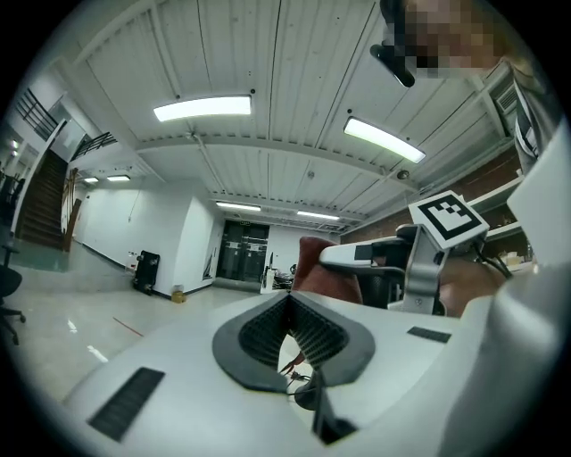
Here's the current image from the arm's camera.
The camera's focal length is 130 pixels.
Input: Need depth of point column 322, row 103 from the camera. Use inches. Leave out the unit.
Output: 49.0
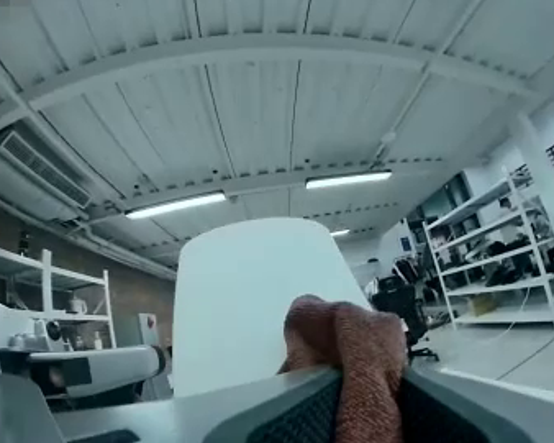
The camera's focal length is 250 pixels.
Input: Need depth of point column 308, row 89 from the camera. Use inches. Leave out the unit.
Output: 87.5
